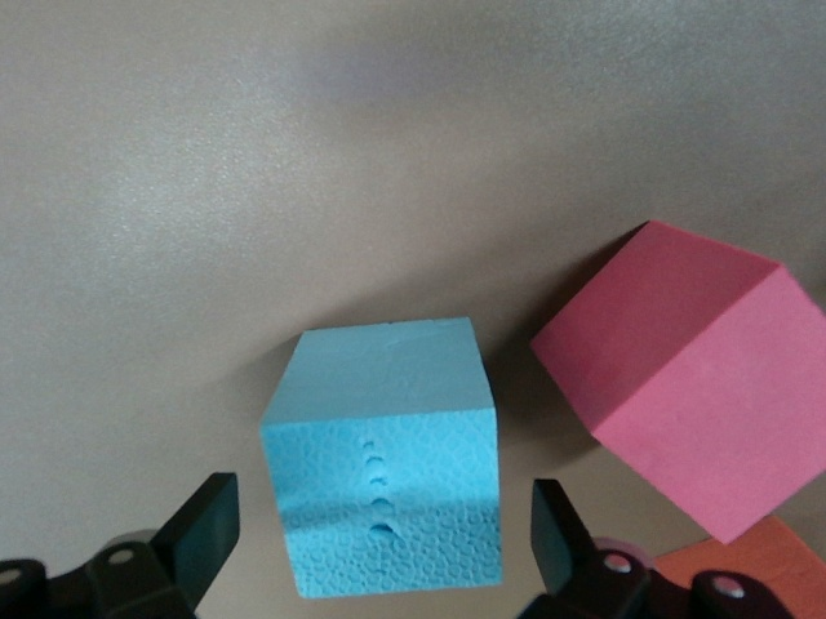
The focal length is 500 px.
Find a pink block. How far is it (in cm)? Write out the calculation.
Location: (687, 355)
Endpoints: (624, 459), (797, 283)
Size in pixels = √((797 - 624)² + (459 - 283)²) = 247 px
Physical size ≈ 5.9 cm
Depth = focal length × physical size / size in pixels = 500 × 5.9 / 247 = 11.9 cm
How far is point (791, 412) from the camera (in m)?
0.13
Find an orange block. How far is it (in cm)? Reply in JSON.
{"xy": [769, 553], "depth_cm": 20.6}
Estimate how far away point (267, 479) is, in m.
0.20
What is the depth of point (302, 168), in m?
0.16
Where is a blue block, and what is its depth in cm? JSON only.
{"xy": [380, 422], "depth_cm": 12.2}
